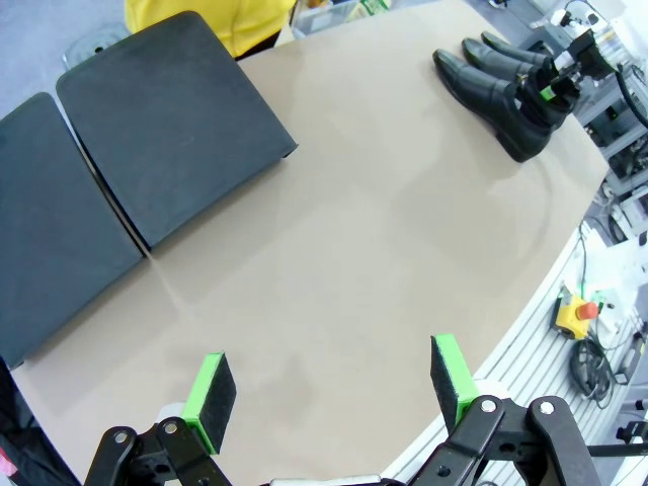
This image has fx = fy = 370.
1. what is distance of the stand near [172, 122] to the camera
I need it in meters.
About 0.381 meters
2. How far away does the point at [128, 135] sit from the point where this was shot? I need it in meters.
About 0.358 meters
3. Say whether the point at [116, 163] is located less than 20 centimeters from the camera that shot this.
No
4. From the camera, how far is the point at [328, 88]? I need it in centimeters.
About 55.7 centimeters
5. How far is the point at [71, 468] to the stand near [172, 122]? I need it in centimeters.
About 43.8 centimeters
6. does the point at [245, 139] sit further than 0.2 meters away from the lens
Yes
